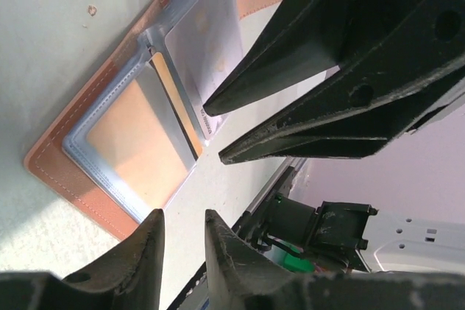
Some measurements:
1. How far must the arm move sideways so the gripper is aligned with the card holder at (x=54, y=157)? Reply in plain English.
The left/right displacement of the card holder at (x=54, y=157) relative to the tool tip is 5.4 centimeters to the left.
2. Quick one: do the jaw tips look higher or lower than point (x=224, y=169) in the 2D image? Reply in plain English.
The jaw tips are lower in the 2D image.
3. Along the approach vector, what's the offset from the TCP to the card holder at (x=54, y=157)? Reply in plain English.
Moving straight along its axis, the tool tip reaches the level of the card holder at (x=54, y=157) after 0.9 centimeters.
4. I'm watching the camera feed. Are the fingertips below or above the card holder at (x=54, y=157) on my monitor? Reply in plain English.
In the image, the fingertips are below the card holder at (x=54, y=157).
